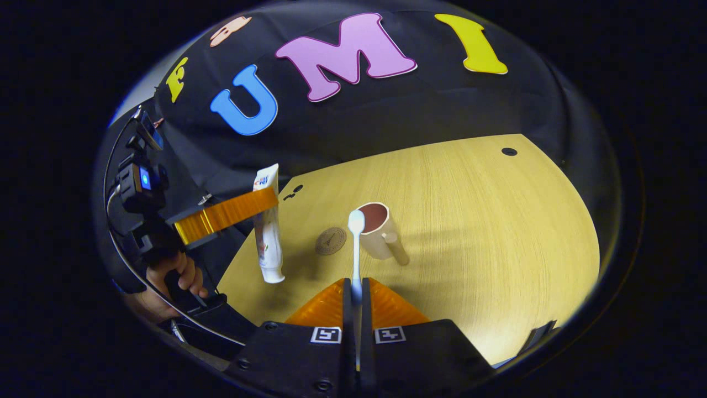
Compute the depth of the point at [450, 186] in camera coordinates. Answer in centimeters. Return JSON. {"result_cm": 39.4}
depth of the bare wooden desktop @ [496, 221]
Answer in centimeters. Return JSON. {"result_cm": 26.6}
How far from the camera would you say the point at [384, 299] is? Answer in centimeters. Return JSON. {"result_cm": 10.2}
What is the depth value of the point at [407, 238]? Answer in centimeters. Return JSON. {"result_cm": 34.7}
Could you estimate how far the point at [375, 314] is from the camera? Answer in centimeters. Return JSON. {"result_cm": 8.4}
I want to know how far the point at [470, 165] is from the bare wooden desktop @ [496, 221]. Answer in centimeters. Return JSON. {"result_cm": 22.6}
